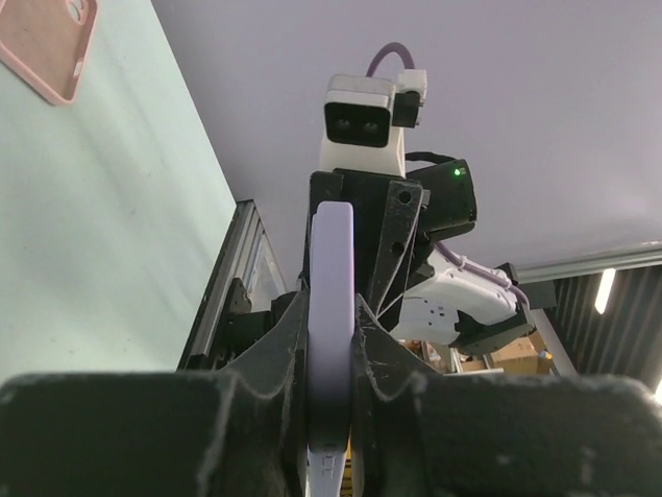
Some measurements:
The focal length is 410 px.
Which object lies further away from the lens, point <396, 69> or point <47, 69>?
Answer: point <396, 69>
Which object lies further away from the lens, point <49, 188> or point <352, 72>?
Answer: point <352, 72>
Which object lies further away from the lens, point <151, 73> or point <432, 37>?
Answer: point <432, 37>
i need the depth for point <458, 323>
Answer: 54.6 centimeters
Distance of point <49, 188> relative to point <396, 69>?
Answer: 53.6 centimeters
